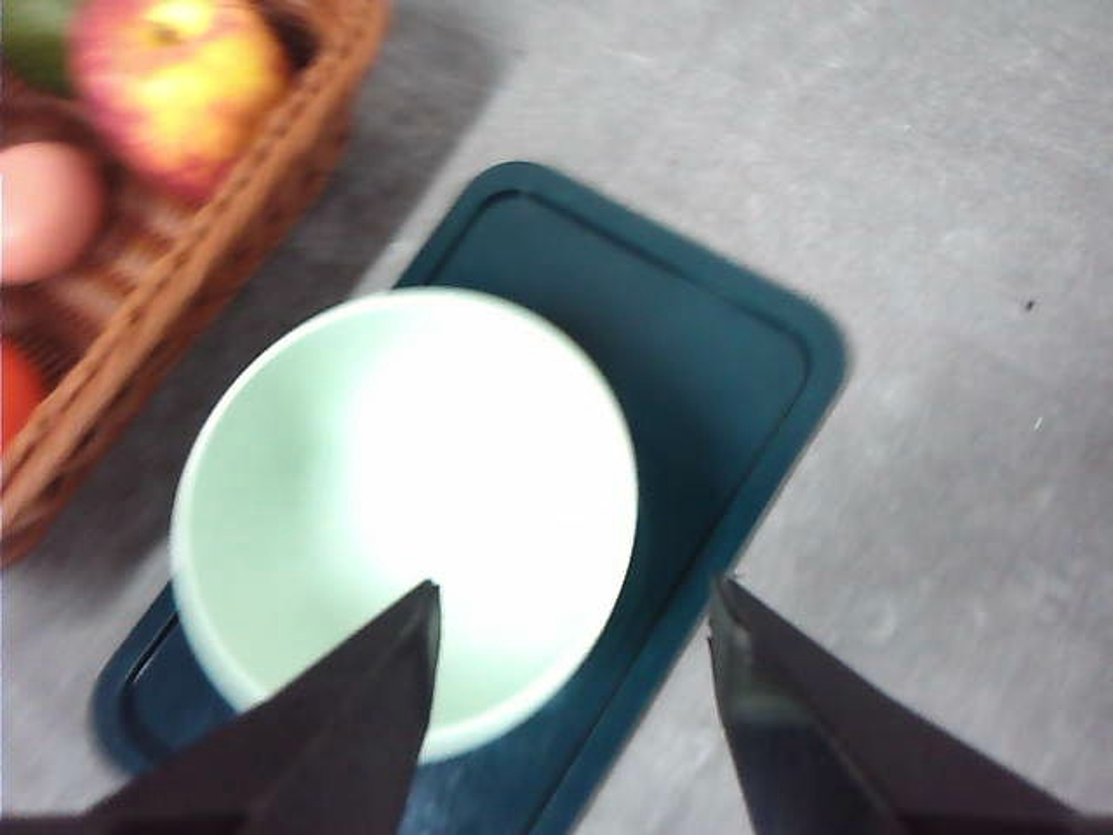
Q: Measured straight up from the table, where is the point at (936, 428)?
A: about 0.000 m
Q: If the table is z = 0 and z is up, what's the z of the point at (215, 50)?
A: about 0.074 m
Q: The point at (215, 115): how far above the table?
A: about 0.065 m
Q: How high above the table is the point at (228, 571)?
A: about 0.050 m
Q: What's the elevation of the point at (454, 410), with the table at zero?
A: about 0.029 m
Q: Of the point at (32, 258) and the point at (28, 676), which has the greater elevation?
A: the point at (32, 258)
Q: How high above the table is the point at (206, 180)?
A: about 0.049 m
